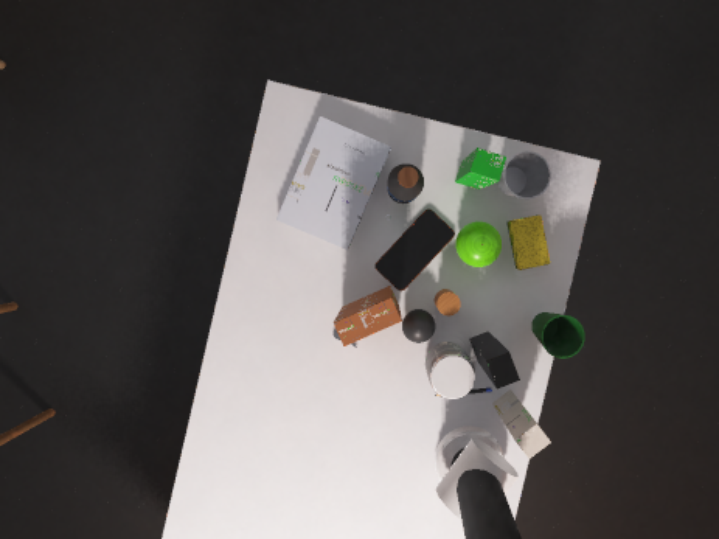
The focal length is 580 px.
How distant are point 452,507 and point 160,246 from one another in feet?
4.666

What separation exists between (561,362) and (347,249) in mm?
1236

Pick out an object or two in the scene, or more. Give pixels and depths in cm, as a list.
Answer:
- box [494,359]: 91.1 cm
- sponge [528,243]: 105.3 cm
- cup [525,176]: 106.9 cm

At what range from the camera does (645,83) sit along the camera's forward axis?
1924 mm

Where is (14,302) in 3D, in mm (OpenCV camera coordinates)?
(-1155, 107, 2070)

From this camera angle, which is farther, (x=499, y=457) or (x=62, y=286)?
(x=62, y=286)

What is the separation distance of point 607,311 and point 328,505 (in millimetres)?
1289

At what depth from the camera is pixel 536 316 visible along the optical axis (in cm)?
108.5

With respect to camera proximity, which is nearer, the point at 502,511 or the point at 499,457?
the point at 502,511

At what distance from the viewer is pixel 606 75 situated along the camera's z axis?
192.8cm

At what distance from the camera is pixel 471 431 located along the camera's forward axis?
3.542 ft

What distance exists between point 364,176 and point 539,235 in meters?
0.340

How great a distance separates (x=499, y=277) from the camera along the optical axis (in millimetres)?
1088

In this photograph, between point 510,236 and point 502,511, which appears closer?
point 502,511

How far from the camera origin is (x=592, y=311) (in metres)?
1.987

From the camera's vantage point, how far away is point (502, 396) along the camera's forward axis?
109.7 centimetres

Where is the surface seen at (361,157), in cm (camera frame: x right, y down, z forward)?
(0.3, -20.3, 105.6)

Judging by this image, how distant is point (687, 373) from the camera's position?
198.7 centimetres
